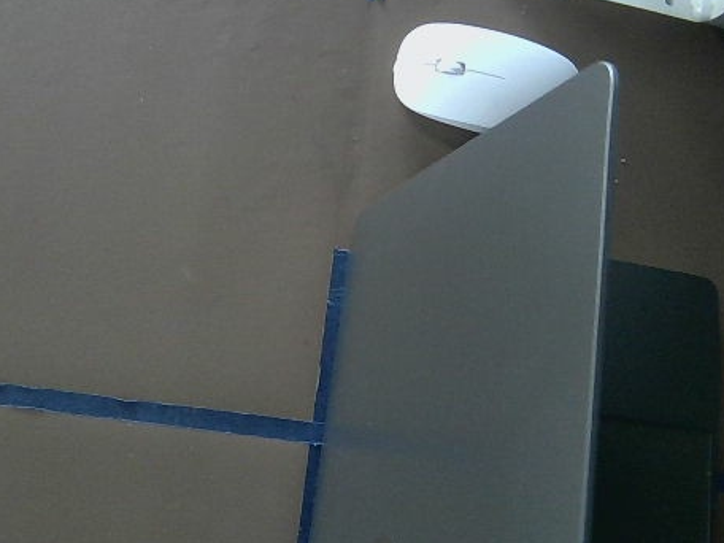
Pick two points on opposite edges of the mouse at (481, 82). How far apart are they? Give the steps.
True span ≈ 5.8 cm
Endpoints: (468, 130), (496, 30)
Span in pixels = √((496 − 468)² + (130 − 30)²) = 104 px
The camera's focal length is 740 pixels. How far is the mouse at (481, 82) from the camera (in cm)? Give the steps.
Depth = focal length × true span / span in pixels = 740 × 5.8 / 104 = 41.3 cm
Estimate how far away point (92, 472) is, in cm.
33.4
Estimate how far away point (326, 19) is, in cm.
40.6
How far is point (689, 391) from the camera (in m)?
0.39
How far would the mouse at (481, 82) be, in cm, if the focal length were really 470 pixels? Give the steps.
Depth = focal length × true span / span in pixels = 470 × 5.8 / 104 = 26.2 cm
